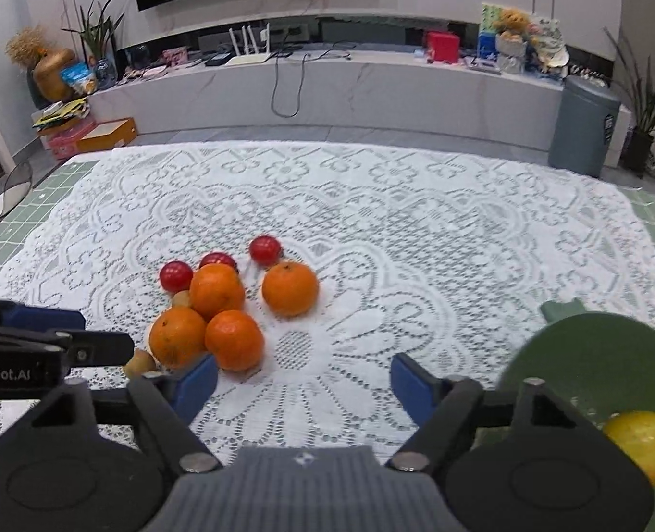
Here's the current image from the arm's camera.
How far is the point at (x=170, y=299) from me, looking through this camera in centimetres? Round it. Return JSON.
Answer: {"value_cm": 31}
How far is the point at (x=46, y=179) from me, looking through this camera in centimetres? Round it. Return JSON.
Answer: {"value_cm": 55}
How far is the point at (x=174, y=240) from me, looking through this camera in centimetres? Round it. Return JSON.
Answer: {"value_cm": 37}
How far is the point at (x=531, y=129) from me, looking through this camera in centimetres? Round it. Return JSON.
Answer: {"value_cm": 131}
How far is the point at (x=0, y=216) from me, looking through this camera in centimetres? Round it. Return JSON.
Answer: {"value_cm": 90}
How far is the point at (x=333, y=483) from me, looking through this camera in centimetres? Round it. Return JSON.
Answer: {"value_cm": 5}
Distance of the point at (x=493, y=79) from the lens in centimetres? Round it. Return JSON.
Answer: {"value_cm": 121}
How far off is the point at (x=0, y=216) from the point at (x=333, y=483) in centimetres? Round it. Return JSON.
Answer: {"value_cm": 147}
